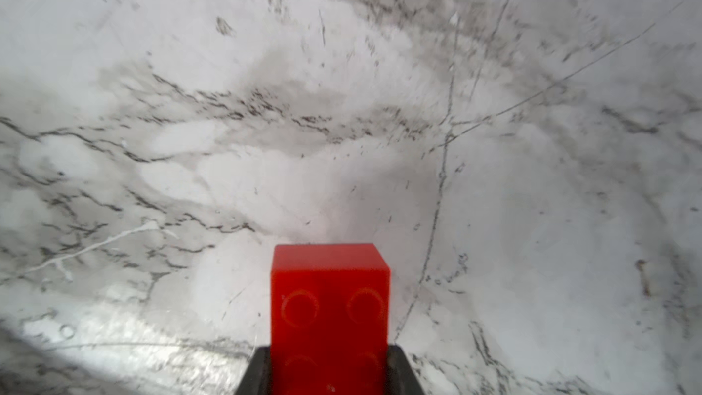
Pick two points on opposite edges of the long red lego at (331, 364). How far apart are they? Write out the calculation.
Physical span ≈ 2.9 cm
Edges: (272, 364), (383, 364)
Span in the image = 383 - 272 = 111 px
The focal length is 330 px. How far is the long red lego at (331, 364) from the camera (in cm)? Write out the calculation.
Depth = focal length * physical span / span in the image = 330 * 2.9 / 111 = 8.6 cm
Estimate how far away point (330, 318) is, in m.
0.085
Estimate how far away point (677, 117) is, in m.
0.152
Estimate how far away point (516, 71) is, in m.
0.142
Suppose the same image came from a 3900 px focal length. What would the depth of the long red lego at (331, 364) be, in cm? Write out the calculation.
Depth = focal length * physical span / span in the image = 3900 * 2.9 / 111 = 101.9 cm
